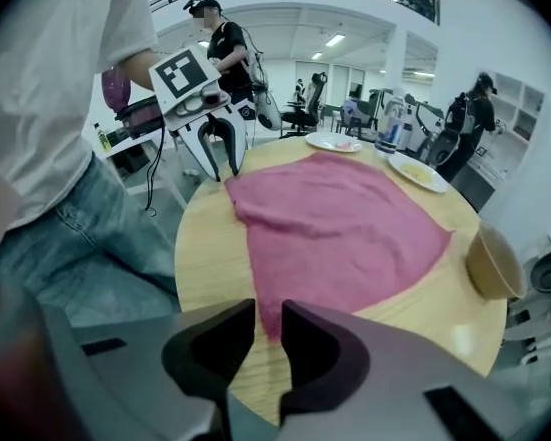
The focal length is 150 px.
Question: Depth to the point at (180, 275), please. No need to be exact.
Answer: It's 14cm away.

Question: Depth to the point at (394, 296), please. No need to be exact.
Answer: It's 11cm away.

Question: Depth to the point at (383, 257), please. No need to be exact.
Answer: It's 14cm away.

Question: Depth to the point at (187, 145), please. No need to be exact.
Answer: It's 19cm away.

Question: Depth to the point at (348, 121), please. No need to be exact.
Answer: It's 156cm away.

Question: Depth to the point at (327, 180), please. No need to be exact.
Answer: It's 25cm away.

